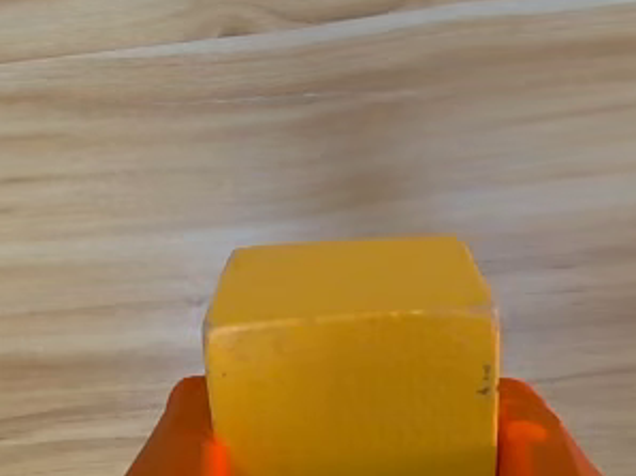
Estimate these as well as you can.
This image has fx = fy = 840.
In terms of distance to the camera, which is greater: the surface at (257, 5) or the yellow cube at pixel (353, 391)?
=> The surface at (257, 5)
the depth at the surface at (494, 287)? Report lengths in centimetres. A rough figure will do. Say it as you would aloud.
=> Twenty-seven centimetres
The surface at (374, 48) is less than 50 centimetres from camera, true?
=> Yep
Range to the surface at (568, 203)? Report lengths in centimetres. A rough figure will do. Say it as you would aloud.
=> Twenty-six centimetres
How far would I have to move to get from the surface at (568, 203) to the surface at (494, 287) in a straight line? Report lengths in centimetres. A rough figure will do. Say it as you would aloud.
=> Three centimetres
camera to the surface at (632, 468) distance pls
Report lengths in centimetres. A rough figure will do. Say it as you would aloud.
=> Twenty-seven centimetres
